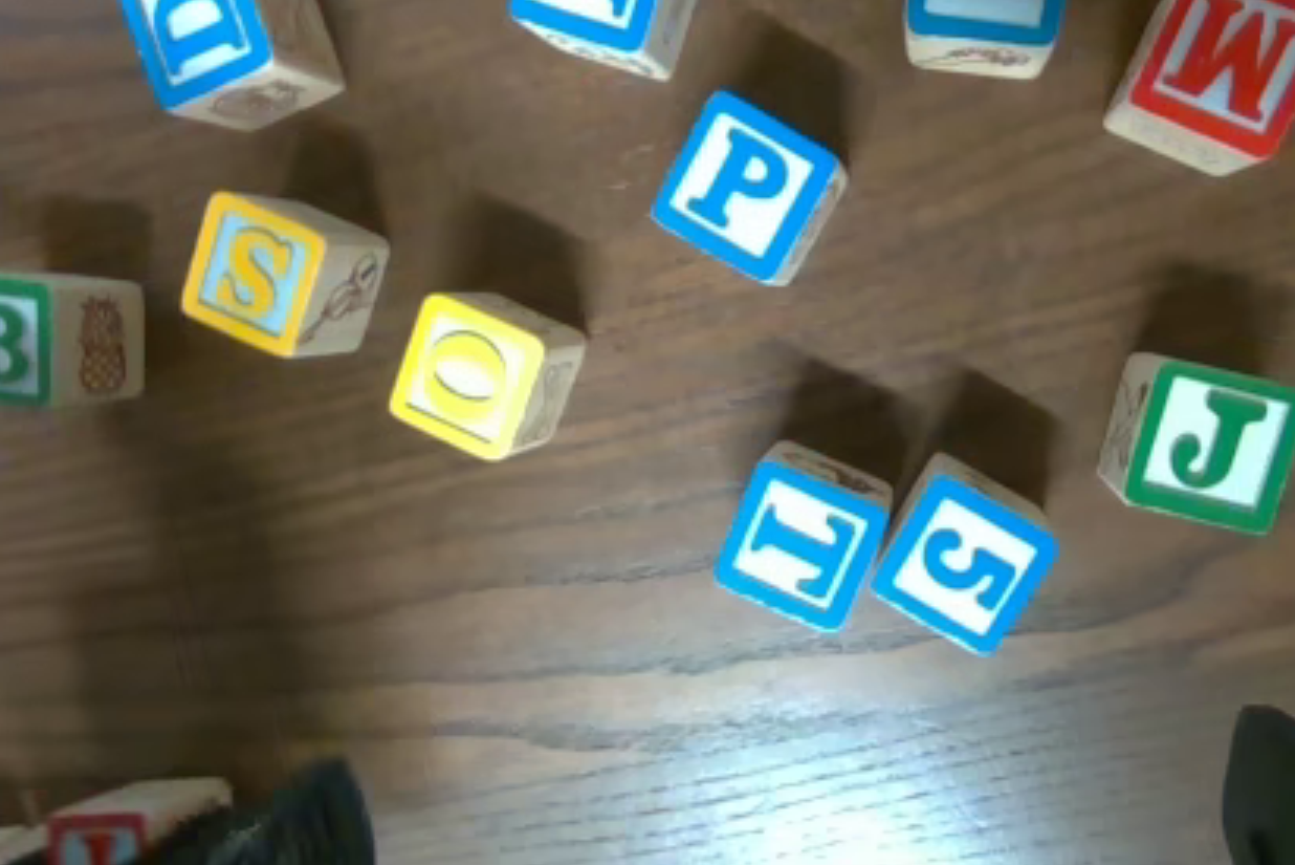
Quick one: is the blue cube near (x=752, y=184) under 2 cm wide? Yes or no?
no

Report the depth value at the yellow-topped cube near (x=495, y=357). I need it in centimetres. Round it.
Somewhere near 22 cm.

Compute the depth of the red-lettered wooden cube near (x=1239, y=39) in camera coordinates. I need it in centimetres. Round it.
19 cm from the camera.

